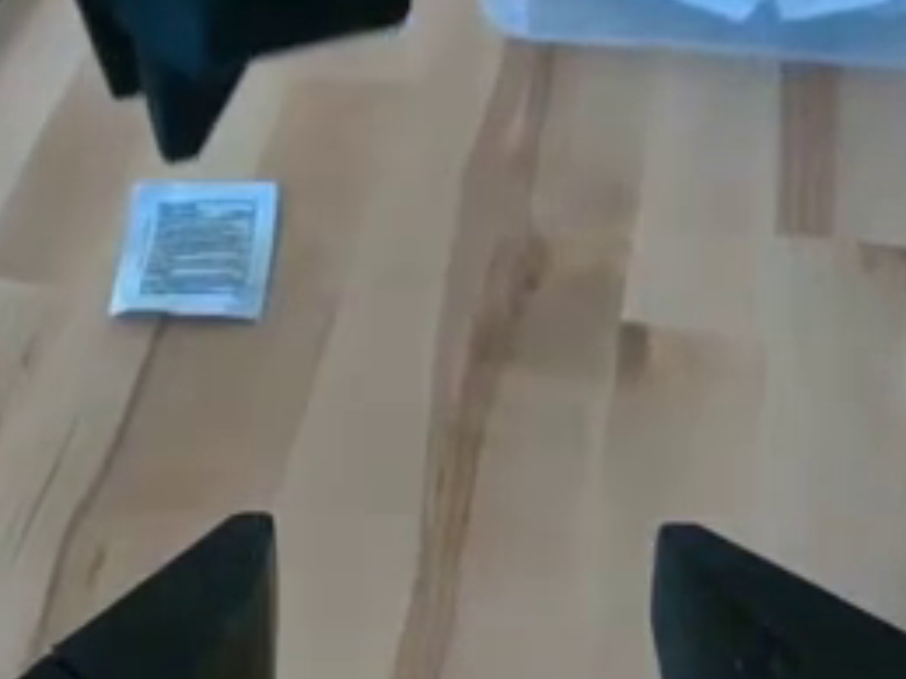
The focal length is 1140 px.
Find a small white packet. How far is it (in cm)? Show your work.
Position in the image: (204, 222)
Edge pixels: (124, 244), (270, 252)
Size in pixels = sqrt((270 - 124)^2 + (252 - 244)^2) = 146 px
Real size ≈ 5.0 cm
Depth = focal length * real size / size in pixels = 1140 * 5.0 / 146 = 39.0 cm
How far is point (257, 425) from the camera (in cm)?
34.0
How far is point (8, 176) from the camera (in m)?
0.410
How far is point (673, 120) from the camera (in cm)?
39.7
